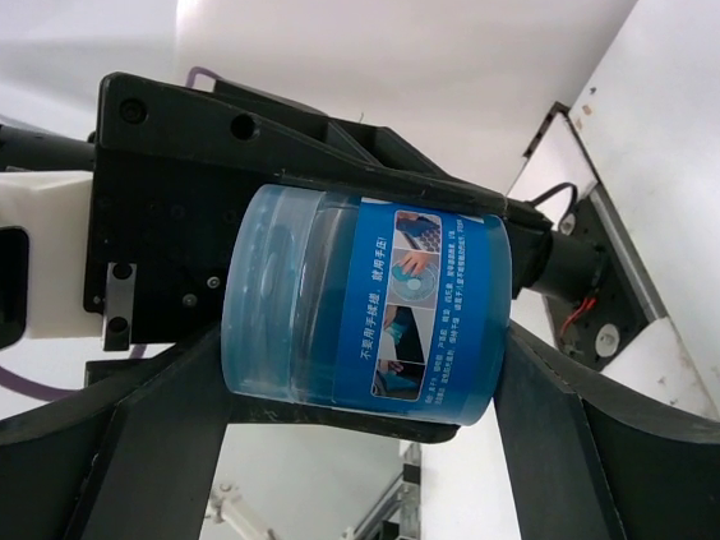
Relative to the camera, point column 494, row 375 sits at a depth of 0.129 m.
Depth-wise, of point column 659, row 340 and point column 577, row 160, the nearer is point column 659, row 340.
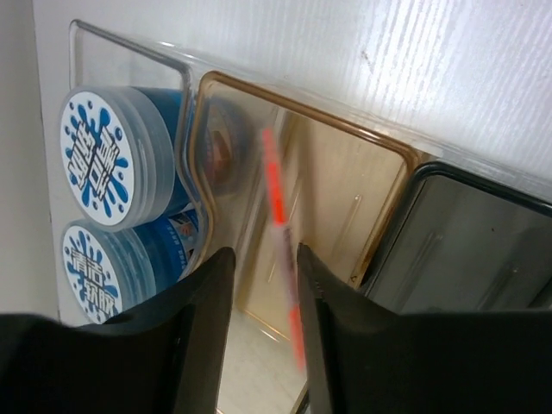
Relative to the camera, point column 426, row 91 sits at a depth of 0.143 m.
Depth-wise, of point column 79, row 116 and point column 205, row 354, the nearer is point column 205, row 354.
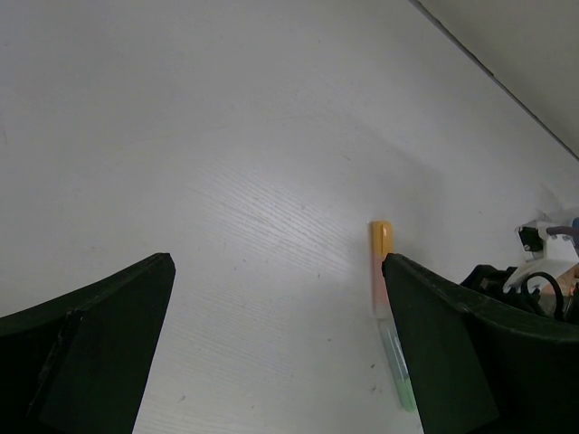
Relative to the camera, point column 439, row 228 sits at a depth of 0.487 m.
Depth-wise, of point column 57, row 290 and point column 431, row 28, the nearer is point column 57, row 290.
